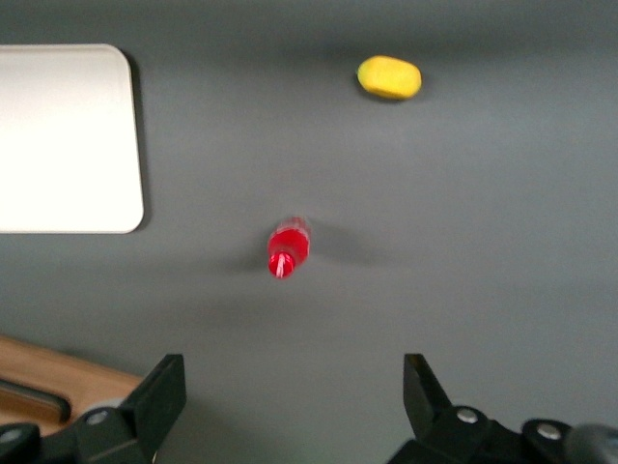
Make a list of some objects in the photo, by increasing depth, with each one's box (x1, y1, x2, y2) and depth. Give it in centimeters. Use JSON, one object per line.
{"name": "red bottle", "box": [267, 217, 311, 279], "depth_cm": 41.2}
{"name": "white tray", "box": [0, 44, 143, 233], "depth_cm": 55.5}

